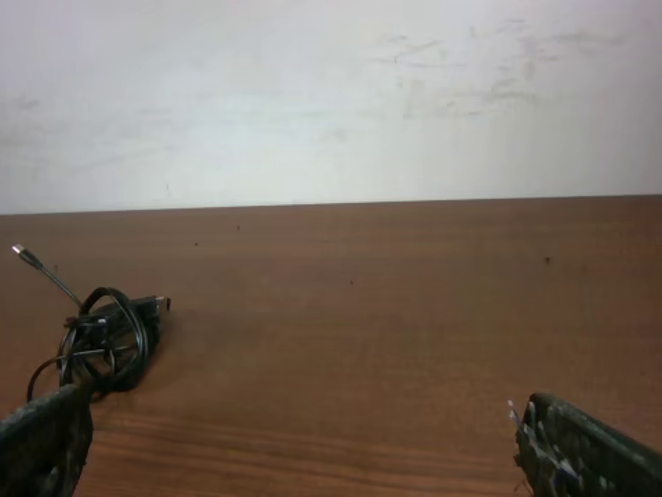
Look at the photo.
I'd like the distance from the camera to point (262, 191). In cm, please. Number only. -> 65.3
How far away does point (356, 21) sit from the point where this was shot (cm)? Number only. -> 52.6
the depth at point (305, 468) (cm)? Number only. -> 27.7
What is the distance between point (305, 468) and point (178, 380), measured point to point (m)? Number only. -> 0.133
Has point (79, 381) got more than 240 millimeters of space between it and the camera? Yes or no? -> yes
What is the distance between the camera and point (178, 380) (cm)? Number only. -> 35.1
